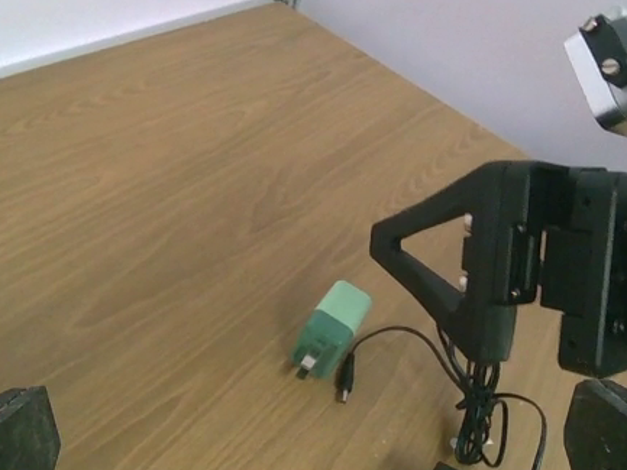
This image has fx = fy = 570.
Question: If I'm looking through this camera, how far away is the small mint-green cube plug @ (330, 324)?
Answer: Approx. 32.0 centimetres

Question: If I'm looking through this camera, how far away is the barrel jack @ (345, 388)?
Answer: Approx. 33.7 centimetres

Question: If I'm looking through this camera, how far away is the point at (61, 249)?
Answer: Approx. 35.3 centimetres

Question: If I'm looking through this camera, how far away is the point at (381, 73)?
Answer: Approx. 63.1 centimetres

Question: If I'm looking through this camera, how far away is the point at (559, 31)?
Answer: Approx. 56.3 centimetres

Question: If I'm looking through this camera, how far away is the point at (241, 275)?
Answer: Approx. 38.0 centimetres

